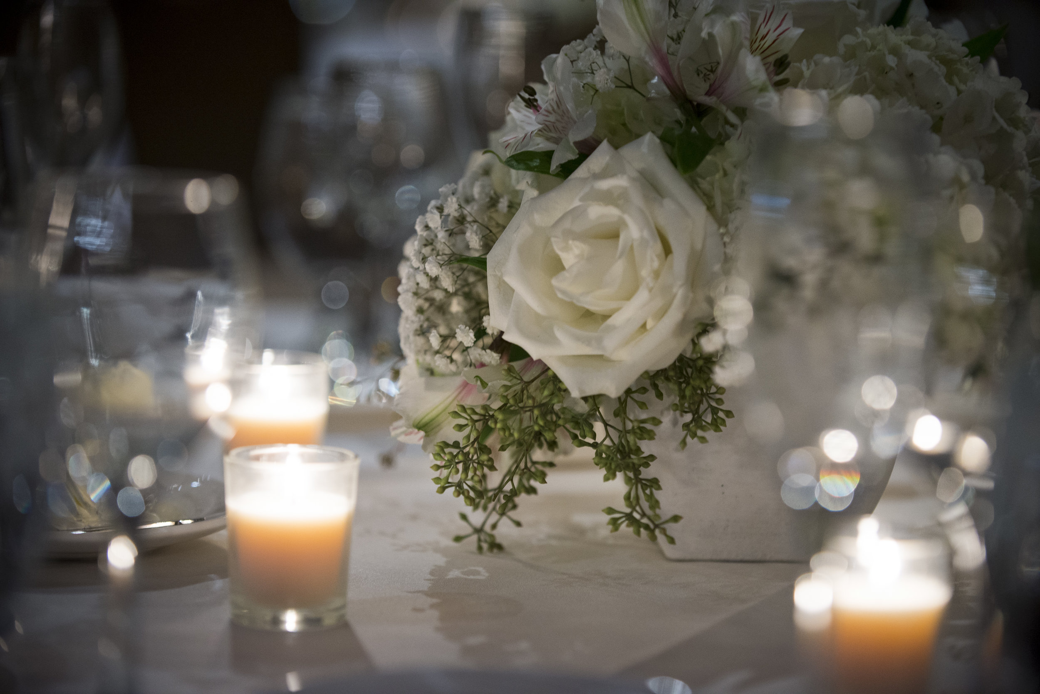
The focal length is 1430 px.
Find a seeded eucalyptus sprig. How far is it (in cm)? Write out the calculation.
Location: (574, 418)
Edges: (435, 478), (722, 401)
Apparent span = sqrt((722 - 435)^2 + (478 - 401)^2) = 297 px
Real span: about 11.9 cm
Distance = focal length * real span / apparent span = 1430 * 11.9 / 297 = 57.3 cm
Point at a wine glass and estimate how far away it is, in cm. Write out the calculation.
Location: (830, 301)
Edges: (824, 507), (849, 99)
Apparent span = sqrt((849 - 824)^2 + (507 - 99)^2) = 409 px
Real span: about 13.4 cm
Distance = focal length * real span / apparent span = 1430 * 13.4 / 409 = 46.9 cm
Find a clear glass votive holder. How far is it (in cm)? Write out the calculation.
Location: (288, 534)
Edges: (286, 630), (292, 445)
Apparent span = sqrt((292 - 286)^2 + (630 - 445)^2) = 185 px
Real span: about 6.7 cm
Distance = focal length * real span / apparent span = 1430 * 6.7 / 185 = 51.8 cm
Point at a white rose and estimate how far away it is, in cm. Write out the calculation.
Location: (604, 269)
Edges: (548, 365), (669, 161)
Apparent span = sqrt((669 - 548)^2 + (365 - 161)^2) = 237 px
Real span: about 8.7 cm
Distance = focal length * real span / apparent span = 1430 * 8.7 / 237 = 52.5 cm
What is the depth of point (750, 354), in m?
0.499
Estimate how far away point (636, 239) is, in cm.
51.7
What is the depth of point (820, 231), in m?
0.462
